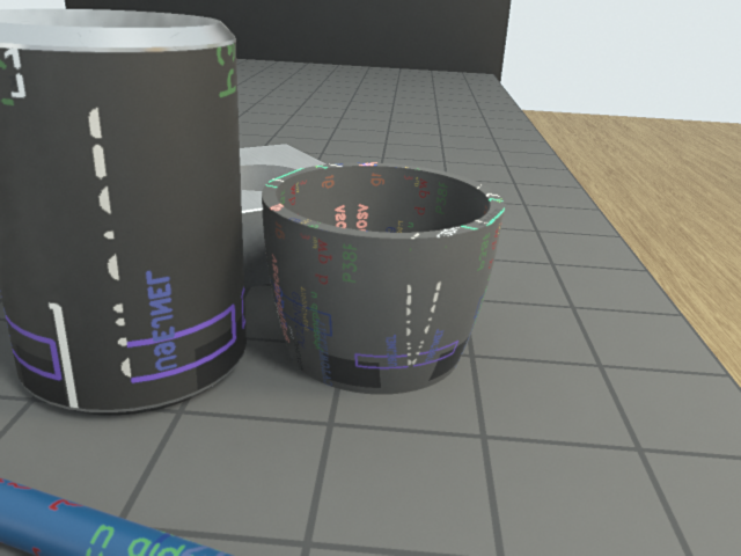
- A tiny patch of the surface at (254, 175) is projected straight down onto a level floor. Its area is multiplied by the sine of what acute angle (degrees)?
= 0
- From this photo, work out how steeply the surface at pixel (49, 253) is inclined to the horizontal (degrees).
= 90
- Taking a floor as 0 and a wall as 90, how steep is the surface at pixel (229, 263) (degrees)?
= 90
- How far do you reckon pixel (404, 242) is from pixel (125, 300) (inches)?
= 3.1
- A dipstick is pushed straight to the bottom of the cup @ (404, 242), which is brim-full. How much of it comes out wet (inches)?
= 2.2
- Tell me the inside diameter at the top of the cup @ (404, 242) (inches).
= 2.8
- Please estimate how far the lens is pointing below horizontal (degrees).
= 25
